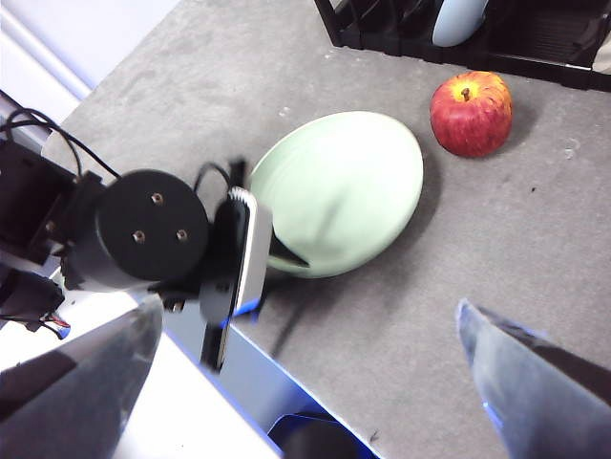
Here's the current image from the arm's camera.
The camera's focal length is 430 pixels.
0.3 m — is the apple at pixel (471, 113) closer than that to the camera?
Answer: No
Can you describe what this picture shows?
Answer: A black robot arm reaches over a grey tabletop toward a pale green plate, with a red and yellow apple nearby and part of a black rack at the top edge.
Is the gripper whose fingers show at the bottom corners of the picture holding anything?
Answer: No, its fingers are spread apart with nothing held between them.
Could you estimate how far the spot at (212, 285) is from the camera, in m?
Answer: 0.269 m
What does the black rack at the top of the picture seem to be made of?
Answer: It looks like it is made of plastic, though it could be coated metal.
